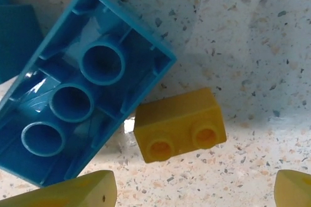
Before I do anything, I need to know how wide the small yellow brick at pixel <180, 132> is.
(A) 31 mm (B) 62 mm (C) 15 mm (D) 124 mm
A
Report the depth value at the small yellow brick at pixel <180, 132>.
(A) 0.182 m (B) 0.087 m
B
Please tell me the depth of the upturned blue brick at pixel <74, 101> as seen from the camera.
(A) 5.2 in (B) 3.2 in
B
